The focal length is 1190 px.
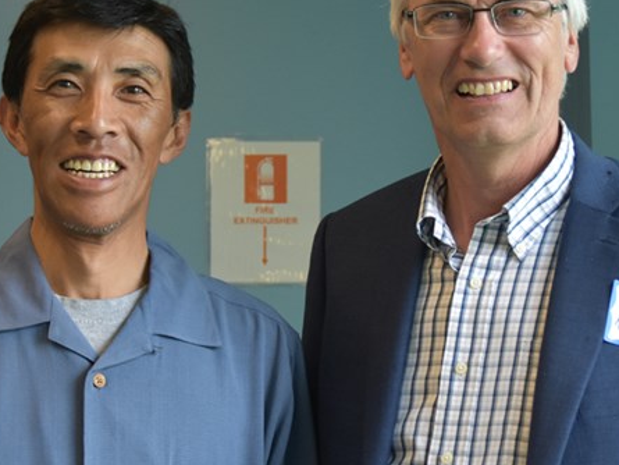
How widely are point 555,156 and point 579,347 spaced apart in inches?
12.0

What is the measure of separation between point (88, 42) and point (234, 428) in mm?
589

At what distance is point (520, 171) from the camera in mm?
1681

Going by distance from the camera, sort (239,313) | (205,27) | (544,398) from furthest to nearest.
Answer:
1. (205,27)
2. (239,313)
3. (544,398)

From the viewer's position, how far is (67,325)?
5.41 ft

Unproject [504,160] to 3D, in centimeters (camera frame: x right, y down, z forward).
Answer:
(27, -10, 165)

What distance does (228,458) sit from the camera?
167 centimetres

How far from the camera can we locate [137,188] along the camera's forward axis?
67.3 inches

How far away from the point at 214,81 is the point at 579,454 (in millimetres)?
2724

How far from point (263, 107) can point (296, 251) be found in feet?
1.63

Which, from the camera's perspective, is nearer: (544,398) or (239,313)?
(544,398)

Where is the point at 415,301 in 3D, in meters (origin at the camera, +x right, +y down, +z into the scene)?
(0.15, 0.10, 1.69)

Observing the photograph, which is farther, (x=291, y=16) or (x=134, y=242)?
(x=291, y=16)

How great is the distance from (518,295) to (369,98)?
2.47 metres

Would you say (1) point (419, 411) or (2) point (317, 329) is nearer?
(1) point (419, 411)

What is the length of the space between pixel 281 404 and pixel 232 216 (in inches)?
88.5

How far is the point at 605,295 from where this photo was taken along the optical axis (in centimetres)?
154

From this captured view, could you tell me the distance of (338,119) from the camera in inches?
158

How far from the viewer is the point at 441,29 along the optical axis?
166 cm

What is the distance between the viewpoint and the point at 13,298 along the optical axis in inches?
65.7

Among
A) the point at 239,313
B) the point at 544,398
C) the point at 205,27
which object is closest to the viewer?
the point at 544,398

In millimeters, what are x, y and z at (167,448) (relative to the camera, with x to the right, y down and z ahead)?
(-196, 298, 1623)

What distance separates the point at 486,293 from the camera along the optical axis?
5.35 feet
